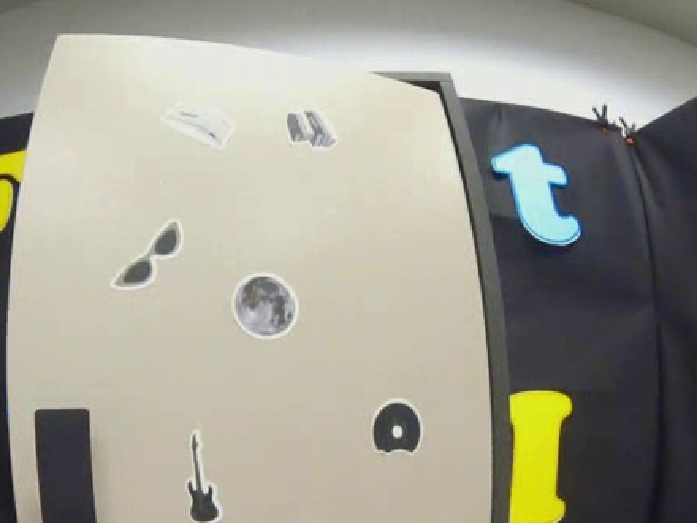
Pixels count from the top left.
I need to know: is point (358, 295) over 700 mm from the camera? no
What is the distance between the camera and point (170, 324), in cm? 34.4
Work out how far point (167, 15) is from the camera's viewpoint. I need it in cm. 126.1
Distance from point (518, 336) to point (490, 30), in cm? 107.9
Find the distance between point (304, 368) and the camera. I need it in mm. 372
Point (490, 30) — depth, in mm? 1404
